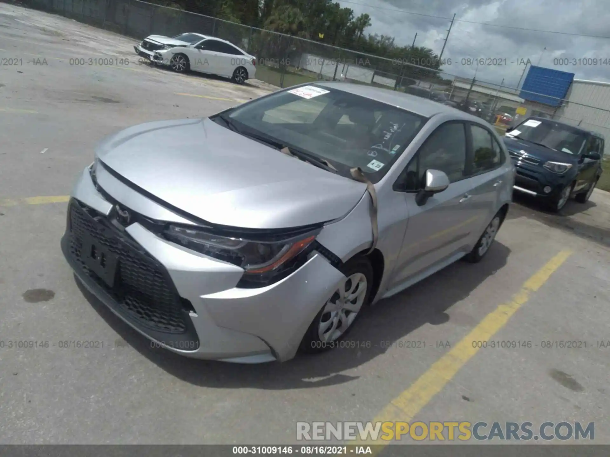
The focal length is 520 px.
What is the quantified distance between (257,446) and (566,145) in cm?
1003

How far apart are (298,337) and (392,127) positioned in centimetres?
189

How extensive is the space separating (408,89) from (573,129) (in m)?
14.4

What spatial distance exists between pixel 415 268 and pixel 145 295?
2258mm

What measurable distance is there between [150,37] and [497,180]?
16794 millimetres

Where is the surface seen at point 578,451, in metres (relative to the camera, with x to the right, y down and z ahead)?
(1.73, 1.41, 3.29)

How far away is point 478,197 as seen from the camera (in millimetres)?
4934

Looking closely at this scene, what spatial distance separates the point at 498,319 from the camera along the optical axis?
4812 mm

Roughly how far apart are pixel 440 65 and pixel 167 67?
76.8ft

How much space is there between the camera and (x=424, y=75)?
81.0ft

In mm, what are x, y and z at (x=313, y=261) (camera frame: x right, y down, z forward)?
(48, 188, 2951)

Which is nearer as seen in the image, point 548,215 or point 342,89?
point 342,89

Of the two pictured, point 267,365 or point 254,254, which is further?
point 267,365

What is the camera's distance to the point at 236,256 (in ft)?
8.99

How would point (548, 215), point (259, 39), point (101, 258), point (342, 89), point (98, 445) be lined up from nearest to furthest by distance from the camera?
point (98, 445) < point (101, 258) < point (342, 89) < point (548, 215) < point (259, 39)

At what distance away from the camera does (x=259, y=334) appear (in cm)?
288

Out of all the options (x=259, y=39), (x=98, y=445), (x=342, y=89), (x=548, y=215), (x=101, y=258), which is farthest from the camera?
(x=259, y=39)

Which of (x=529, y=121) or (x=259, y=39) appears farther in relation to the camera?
(x=259, y=39)

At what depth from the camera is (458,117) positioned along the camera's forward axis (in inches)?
184

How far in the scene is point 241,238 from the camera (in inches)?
108

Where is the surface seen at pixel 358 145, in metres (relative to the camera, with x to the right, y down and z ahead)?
(0.40, -0.63, 3.93)

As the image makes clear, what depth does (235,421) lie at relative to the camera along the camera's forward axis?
2803 millimetres

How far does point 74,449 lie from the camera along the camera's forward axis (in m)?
2.42
